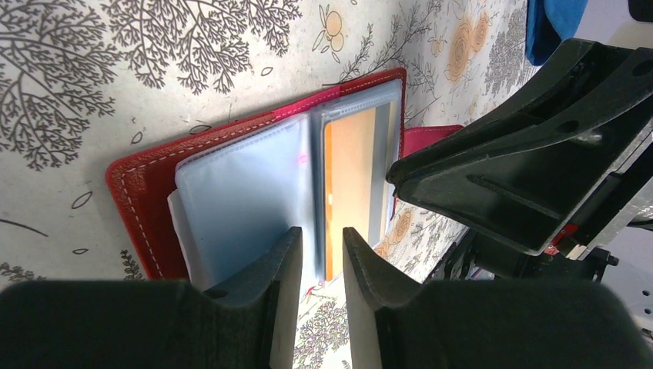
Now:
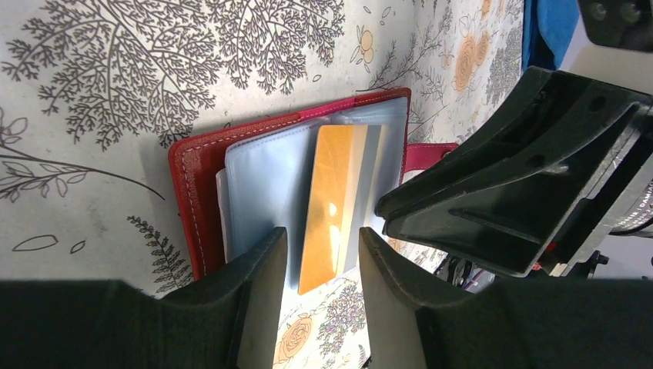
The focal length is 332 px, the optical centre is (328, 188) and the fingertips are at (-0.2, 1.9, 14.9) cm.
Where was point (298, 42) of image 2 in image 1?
[236, 26]
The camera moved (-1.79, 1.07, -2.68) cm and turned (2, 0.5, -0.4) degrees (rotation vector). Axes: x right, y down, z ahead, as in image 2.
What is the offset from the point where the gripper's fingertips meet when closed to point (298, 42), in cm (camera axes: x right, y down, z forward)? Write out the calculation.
Match in image 1: (236, 26)
Lens distortion: small
Corrected for the turn = (236, 26) rotated by (-2, -0.5, 0.4) degrees = (235, 39)
Disparity in x = 235 - 298 = -63 px
Pixels from centre = 235 - 328 = -93 px
Depth = (focal length * move right - pixels from centre * move ahead) / disparity = (332 * (-1.79) - (-93) * (-2.68)) / (-63) = (-594.28 - 249.24) / (-63) = -843.52 / (-63) = 13.4 cm
Right of the camera = (x - centre x) * depth / focal length = (298 - 328) * 13.4 / 332 = -1.2 cm
Down from the camera = (y - centre y) * depth / focal length = (42 - 188) * 13.4 / 332 = -5.9 cm
Offset = (right, down, depth) - fingertips = (-1.2, -5.9, 13.4) - (-0.2, 1.9, 14.9) = (-1.0, -7.8, -1.5) cm
Between the fingers? no
